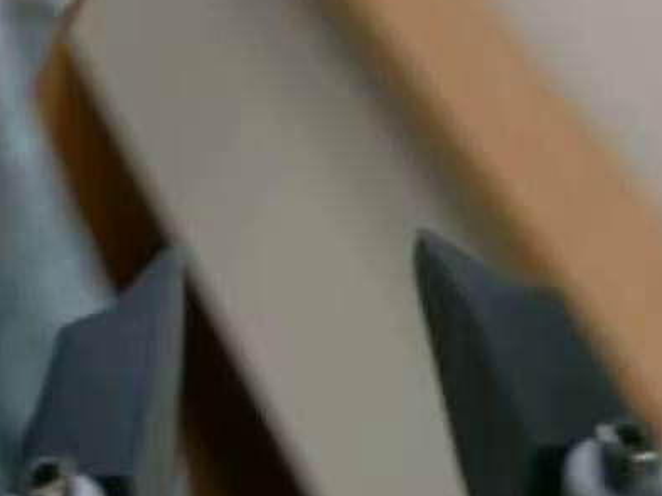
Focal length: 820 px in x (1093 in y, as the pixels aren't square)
deeper object, pixel (639,355) vs pixel (248,166) - pixel (248,166)
pixel (657,105) to pixel (357,9) dist - 37.3 cm
pixel (357,9) camera depth - 43.1 cm
farther object (pixel (657,105) | pixel (598,260)) - pixel (657,105)
true distance pixel (598,260) to pixel (639,355) - 9.2 cm
range pixel (240,422) to pixel (248,166) - 35.9 cm
